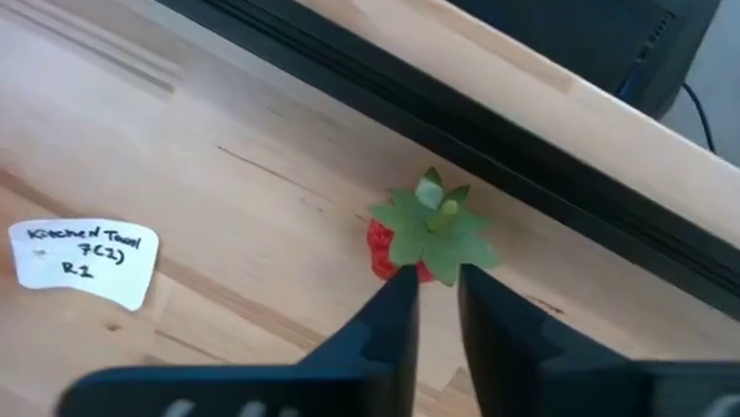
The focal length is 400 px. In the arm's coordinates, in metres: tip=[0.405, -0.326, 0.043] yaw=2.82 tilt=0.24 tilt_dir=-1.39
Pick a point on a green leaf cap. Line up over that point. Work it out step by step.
Green leaf cap: at (427, 236)
Where the gripper would land: (445, 265)
Error right in the image: about -0.006 m
Error up in the image: about 0.009 m
Image right, in the arm's axes = (cos(yaw), sin(yaw)) = (cos(2.82), sin(2.82)) = (-0.949, 0.316)
Image up, in the arm's axes = (-sin(yaw), cos(yaw)) = (-0.316, -0.949)
Move = error right * image right + error up * image up = -0.006 * (-0.949, 0.316) + 0.009 * (-0.316, -0.949) = (0.003, -0.010) m
Goal = tip + move = (0.405, -0.326) + (0.003, -0.010) = (0.408, -0.336) m
Distance to move = sqrt(0.003^2 + (-0.010)^2) = 0.010 m
Already lined up (within 0.02 m)? 0.010 < 0.02, so yes
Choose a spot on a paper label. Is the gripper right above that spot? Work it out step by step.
Paper label: at (81, 261)
Where the gripper would land: (445, 265)
Error right in the image: about -0.146 m
Error up in the image: about -0.009 m
Image right, in the arm's axes = (cos(yaw), sin(yaw)) = (cos(2.82), sin(2.82)) = (-0.949, 0.316)
Image up, in the arm's axes = (-sin(yaw), cos(yaw)) = (-0.316, -0.949)
Move = error right * image right + error up * image up = -0.146 * (-0.949, 0.316) + (-0.009) * (-0.316, -0.949) = (0.141, -0.038) m
Goal = tip + move = (0.405, -0.326) + (0.141, -0.038) = (0.546, -0.364) m
Distance to move = sqrt(0.141^2 + (-0.038)^2) = 0.146 m
Lined up (within 0.02 m)? 0.146 >= 0.02, so no
